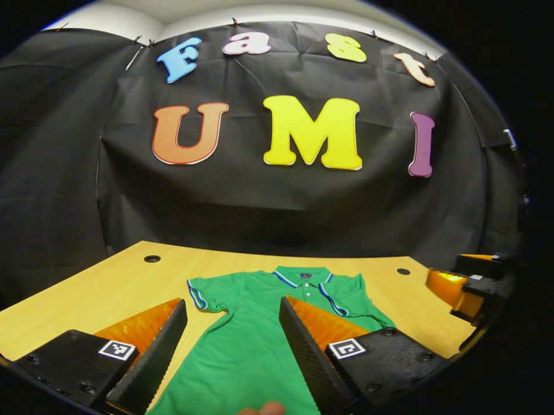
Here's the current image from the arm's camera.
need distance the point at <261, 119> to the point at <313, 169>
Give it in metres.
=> Estimated: 0.255 metres.
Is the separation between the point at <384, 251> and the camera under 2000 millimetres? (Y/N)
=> Y
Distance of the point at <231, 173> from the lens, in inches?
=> The depth is 23.6 inches.
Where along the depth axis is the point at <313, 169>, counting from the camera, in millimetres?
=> Roughly 588 millimetres.
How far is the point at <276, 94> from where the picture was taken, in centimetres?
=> Somewhere near 54.6 centimetres.
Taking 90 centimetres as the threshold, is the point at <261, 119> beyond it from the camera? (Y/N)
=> N
